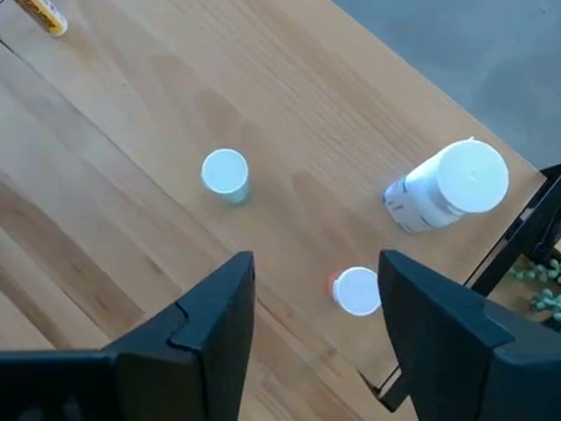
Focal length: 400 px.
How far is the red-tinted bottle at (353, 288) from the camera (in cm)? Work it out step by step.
True size ≈ 2.7 cm
Edge pixels: (350, 267), (357, 316)
Size in the image = √((357 - 350)² + (316 - 267)²) = 49 px
Depth = focal length · true size / size in the image = 400 · 2.7 / 49 = 22.0 cm
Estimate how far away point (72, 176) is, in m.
0.44
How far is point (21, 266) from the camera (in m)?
0.42
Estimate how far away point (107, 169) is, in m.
0.44
